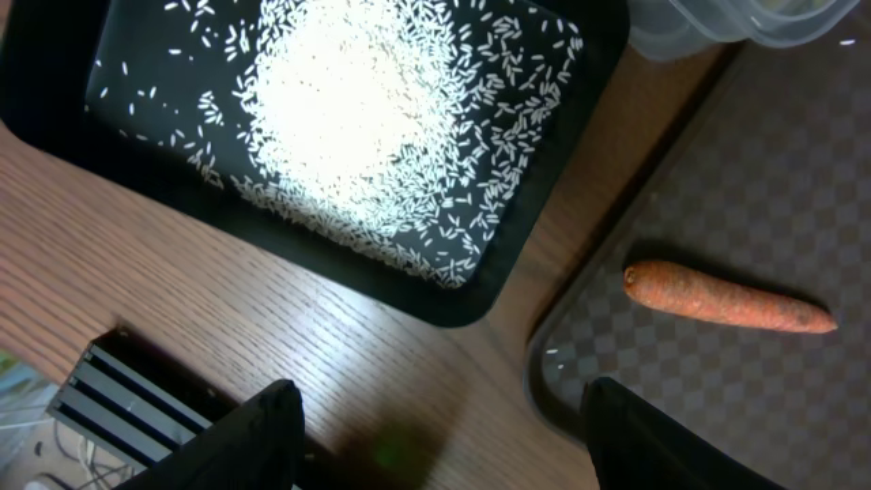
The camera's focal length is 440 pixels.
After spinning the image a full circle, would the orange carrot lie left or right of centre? Right.
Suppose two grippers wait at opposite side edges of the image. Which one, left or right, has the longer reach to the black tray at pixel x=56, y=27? Right.
